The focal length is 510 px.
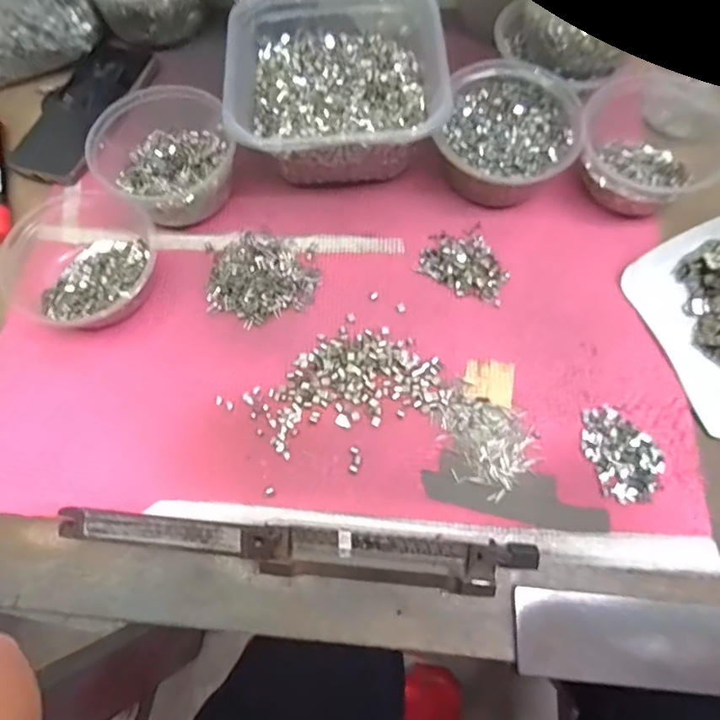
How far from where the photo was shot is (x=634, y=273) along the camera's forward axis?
0.399 m

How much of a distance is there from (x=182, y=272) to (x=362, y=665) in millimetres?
434

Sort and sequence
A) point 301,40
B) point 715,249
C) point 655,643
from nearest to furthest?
point 655,643, point 715,249, point 301,40

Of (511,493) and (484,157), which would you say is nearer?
(511,493)

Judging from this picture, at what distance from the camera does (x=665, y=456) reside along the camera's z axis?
0.354 meters

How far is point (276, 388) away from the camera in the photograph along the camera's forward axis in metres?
0.381

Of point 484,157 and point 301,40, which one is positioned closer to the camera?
point 484,157

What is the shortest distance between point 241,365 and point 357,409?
9.6cm

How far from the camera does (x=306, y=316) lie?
40.5 centimetres

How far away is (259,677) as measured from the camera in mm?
524

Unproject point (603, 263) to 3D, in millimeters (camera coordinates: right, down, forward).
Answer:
(194, -77, 410)

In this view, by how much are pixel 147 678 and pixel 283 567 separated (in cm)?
63.1

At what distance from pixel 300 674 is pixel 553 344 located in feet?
1.379

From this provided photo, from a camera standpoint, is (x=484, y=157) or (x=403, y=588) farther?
(x=484, y=157)

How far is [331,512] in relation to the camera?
1.147 feet

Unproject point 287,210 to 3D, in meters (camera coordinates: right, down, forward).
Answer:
(-0.063, -0.130, 0.448)

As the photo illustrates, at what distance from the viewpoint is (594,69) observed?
412mm

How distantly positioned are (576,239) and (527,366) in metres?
0.120

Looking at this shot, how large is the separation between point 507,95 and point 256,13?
0.226 meters

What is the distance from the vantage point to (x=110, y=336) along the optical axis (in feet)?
1.314

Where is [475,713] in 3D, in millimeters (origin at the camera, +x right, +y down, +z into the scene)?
(208, 640, 931)

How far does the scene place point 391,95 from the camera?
44.5 cm

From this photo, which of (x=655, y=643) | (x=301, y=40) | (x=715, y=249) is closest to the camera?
(x=655, y=643)
